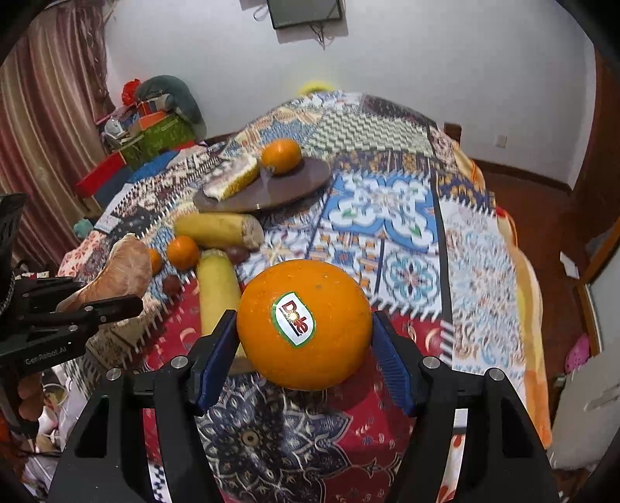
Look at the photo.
Question: From the viewpoint of this shot, is the spot at (366, 71) under 20 in away?
Answer: No

Question: From where this photo was taken, how far away is the spot at (332, 121) (inches)? Round it.
Answer: 20 in

Question: what is distance of the spot at (111, 344) to the camera
Give it in inches. Round it.
Answer: 6 in

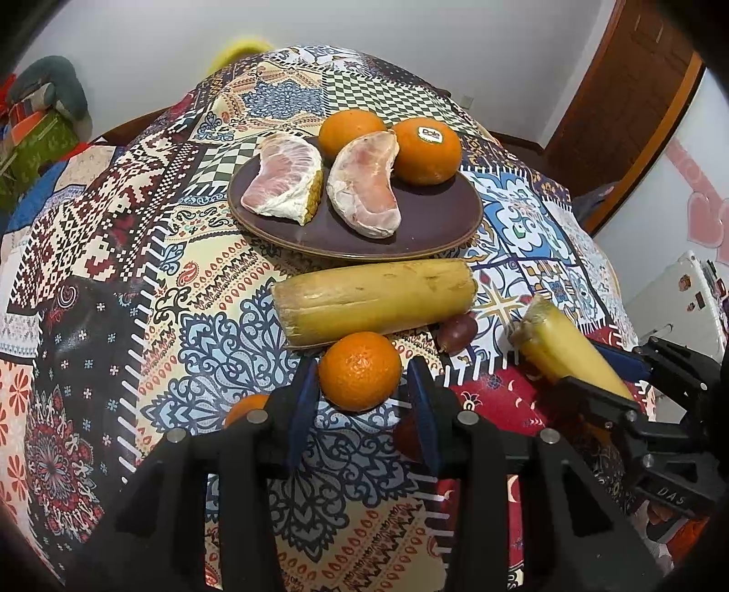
Question: From the viewpoint of this shot, is the spot at (463, 108) under 100 in away?
Answer: Yes

Question: From where this photo was taken, how far away is the spot at (369, 137) (inches)? Round it.
Answer: 8 in

Question: what is distance of the spot at (393, 411) to the camera
Give it in inches. Round it.
Answer: 5 in

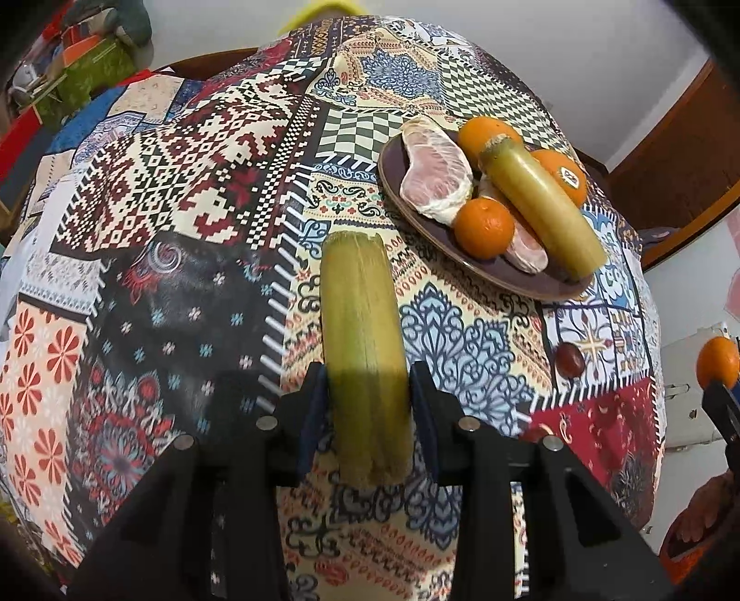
Question: From the viewpoint of this shot, is the spot at (328, 382) under 8 in away?
Answer: Yes

Question: From where this photo was taken, how far away is the spot at (485, 196) (inches)? Round it.
Answer: 7 in

Question: what is distance of the spot at (382, 311) to the camera
Give it in inches. Round it.
Answer: 5 in

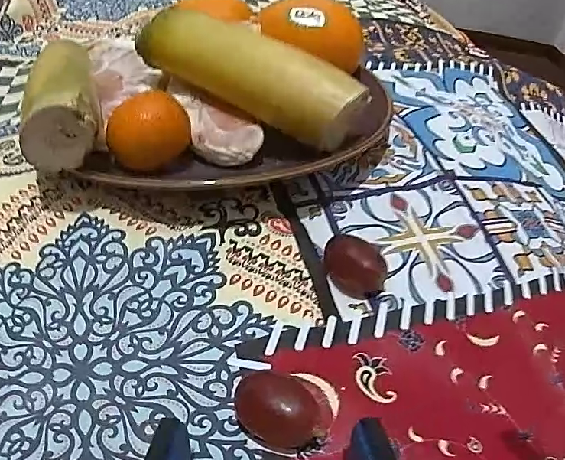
Question: From the viewpoint of this shot, is the spot at (514, 233) under 4 in away?
Answer: No

Question: From where this photo was taken, how far away is the spot at (225, 22) (inches)? Round it.
Answer: 8 in

Question: what is distance of the spot at (378, 185) to the camera
Give it in inches. Round it.
Answer: 9 in

